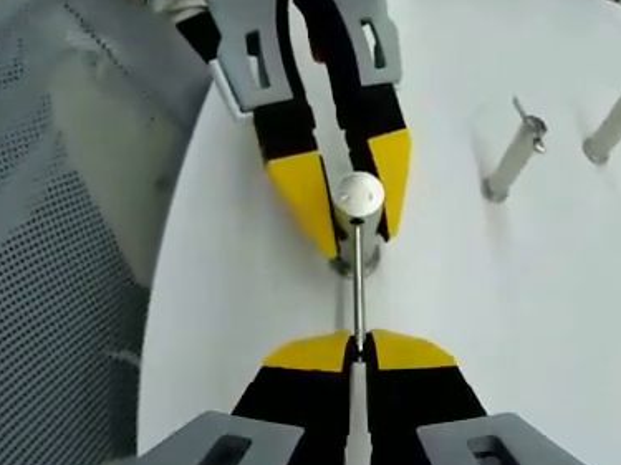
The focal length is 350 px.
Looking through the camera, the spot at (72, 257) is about 17.4 cm away.
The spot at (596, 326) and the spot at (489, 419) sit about 16.3 cm from each other.
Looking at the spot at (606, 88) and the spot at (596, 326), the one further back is the spot at (606, 88).
